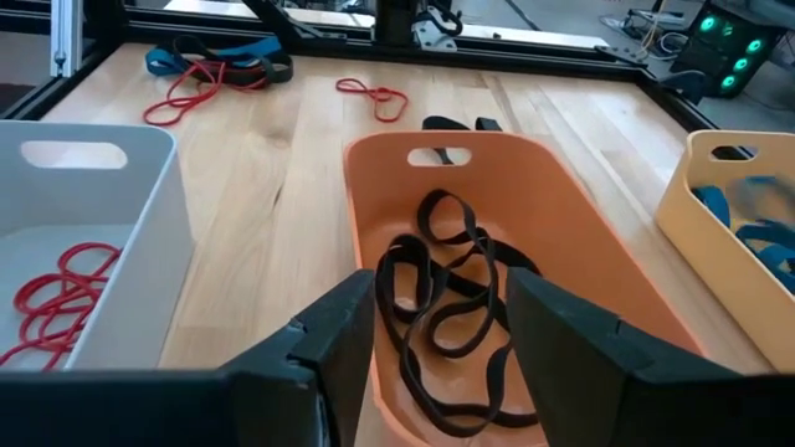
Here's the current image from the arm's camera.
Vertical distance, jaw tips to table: 14 centimeters.
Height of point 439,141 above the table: 7 centimeters.
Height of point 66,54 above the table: 2 centimeters.
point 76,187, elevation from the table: 4 centimeters.
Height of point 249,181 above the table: 0 centimeters.
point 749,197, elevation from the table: 2 centimeters.
